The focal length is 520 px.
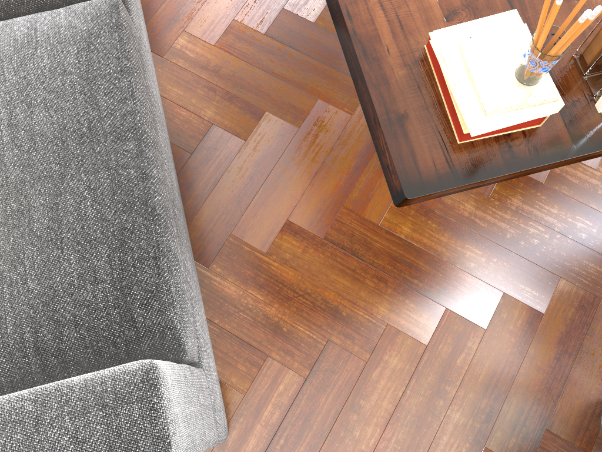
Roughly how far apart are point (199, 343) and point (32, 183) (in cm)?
60

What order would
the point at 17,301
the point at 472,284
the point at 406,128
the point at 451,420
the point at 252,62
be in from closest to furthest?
the point at 406,128, the point at 17,301, the point at 451,420, the point at 472,284, the point at 252,62

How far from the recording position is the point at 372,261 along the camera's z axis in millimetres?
1664

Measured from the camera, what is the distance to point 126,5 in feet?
5.38

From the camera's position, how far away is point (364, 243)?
1.68 m

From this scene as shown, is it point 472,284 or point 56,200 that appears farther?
point 472,284

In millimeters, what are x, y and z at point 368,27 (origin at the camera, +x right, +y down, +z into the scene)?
(133, -414, 1028)

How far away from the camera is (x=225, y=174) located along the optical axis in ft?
5.76

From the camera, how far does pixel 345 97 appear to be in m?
1.84

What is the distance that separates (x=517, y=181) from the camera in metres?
1.74

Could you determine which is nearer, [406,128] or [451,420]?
[406,128]

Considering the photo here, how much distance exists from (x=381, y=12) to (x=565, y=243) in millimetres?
1046

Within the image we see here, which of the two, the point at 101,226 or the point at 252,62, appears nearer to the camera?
the point at 101,226

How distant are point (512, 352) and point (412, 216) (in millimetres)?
515

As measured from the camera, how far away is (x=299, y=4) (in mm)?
1955

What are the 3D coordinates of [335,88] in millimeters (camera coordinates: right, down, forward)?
(124, -527, 1848)

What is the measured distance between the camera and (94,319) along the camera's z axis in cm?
123

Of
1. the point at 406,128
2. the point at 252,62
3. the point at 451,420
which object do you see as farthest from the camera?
the point at 252,62

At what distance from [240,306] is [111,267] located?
0.47m

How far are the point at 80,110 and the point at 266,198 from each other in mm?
616

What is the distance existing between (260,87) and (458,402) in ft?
4.04

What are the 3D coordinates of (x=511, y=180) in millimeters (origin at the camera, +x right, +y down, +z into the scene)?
(703, -188, 1738)

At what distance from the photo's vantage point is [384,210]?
1.71 meters
